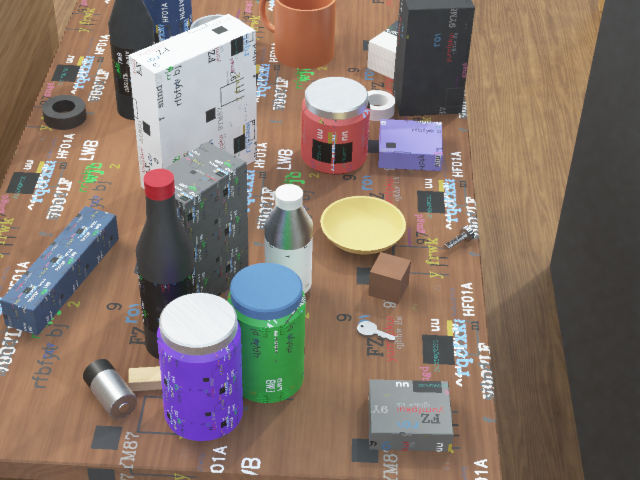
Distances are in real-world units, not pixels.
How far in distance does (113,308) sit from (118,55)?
399mm

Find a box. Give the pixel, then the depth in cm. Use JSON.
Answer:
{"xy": [432, 56], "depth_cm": 158.1}

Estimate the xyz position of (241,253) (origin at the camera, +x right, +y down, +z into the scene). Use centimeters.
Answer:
(-9.2, 1.6, 134.8)

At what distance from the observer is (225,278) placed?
1343 millimetres

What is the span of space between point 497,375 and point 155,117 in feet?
3.686

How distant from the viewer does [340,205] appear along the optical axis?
145.2 cm

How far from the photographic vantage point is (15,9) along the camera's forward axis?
191.7 cm

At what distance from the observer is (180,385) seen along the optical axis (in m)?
1.128

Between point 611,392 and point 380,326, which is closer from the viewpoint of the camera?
point 380,326

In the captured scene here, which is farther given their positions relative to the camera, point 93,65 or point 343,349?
point 93,65

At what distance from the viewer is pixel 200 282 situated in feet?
4.279

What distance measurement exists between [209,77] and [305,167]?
0.670 ft

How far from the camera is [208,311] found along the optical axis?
3.701 ft

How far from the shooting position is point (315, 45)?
1707mm

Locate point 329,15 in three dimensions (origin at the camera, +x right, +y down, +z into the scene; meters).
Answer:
(0.014, -0.329, 1.691)

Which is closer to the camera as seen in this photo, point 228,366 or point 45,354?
point 228,366

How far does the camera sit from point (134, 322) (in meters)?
1.313

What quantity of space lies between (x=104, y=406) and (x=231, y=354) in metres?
0.168

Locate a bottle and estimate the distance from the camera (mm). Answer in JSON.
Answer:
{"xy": [290, 234], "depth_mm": 1269}
